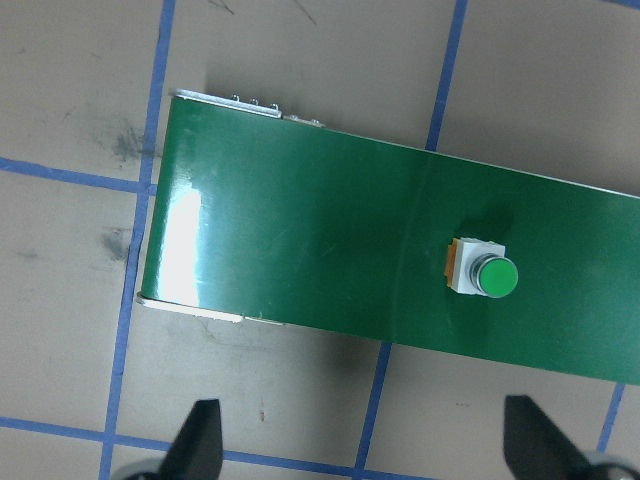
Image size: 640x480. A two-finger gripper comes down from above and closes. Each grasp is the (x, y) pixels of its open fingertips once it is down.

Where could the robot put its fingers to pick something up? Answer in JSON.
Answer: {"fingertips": [[471, 306], [480, 223]]}

